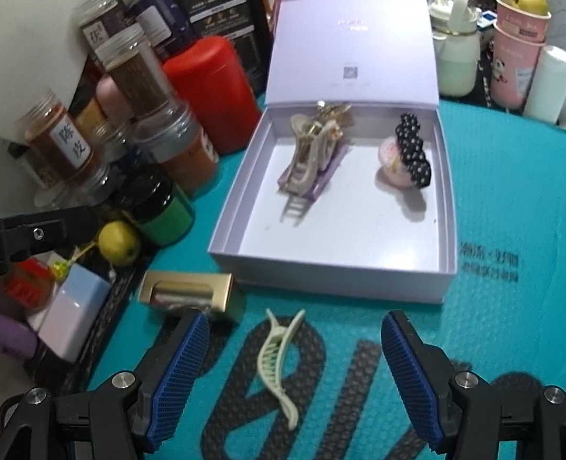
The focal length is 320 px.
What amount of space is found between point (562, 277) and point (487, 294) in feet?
0.324

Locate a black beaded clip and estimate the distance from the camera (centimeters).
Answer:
(413, 152), 31.2 centimeters

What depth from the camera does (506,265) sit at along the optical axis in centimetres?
27.6

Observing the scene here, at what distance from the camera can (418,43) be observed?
34.9cm

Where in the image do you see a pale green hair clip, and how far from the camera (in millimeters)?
(278, 358), 268 millimeters

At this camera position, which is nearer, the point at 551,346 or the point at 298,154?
the point at 551,346

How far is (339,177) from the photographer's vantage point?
1.261ft

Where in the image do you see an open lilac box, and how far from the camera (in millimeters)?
(333, 271), 271 millimeters

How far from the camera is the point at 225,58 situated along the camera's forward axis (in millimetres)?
360

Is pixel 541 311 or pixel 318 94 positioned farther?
pixel 318 94

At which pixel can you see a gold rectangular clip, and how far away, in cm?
(189,292), 29.3 cm

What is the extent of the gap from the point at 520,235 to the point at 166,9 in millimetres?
511

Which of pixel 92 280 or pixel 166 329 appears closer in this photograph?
pixel 166 329

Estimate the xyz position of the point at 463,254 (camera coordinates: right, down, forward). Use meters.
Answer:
(0.185, 0.026, 0.296)

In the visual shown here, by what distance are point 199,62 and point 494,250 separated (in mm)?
399

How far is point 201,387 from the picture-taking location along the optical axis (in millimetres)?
282

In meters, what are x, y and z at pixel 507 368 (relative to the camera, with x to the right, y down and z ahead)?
(0.202, 0.127, 0.223)

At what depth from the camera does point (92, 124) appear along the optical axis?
367 mm

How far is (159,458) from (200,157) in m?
0.345

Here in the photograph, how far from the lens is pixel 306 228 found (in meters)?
0.355

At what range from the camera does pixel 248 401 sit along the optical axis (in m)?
0.266
